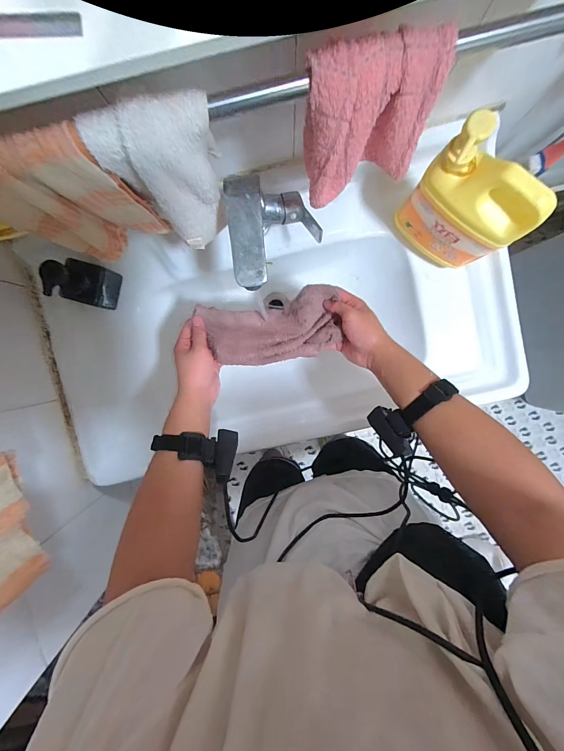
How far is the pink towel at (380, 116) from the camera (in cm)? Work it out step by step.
Edges: (454, 26), (311, 206)
True size ≈ 22.6 cm
Apparent size = √((454 − 311)² + (206 − 26)²) = 230 px
Focal length ≈ 320 px
Depth = focal length × true size ÷ apparent size = 320 × 22.6 ÷ 230 = 31.4 cm
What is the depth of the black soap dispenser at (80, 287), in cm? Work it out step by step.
Edges: (38, 271), (120, 290)
True size ≈ 14.0 cm
Apparent size = √((120 − 38)² + (290 − 271)²) = 84 px
Depth = focal length × true size ÷ apparent size = 320 × 14.0 ÷ 84 = 53.3 cm
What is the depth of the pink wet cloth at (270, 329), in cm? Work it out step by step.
Edges: (195, 315), (338, 289)
True size ≈ 22.7 cm
Apparent size = √((338 − 195)² + (315 − 289)²) = 145 px
Depth = focal length × true size ÷ apparent size = 320 × 22.7 ÷ 145 = 50.1 cm
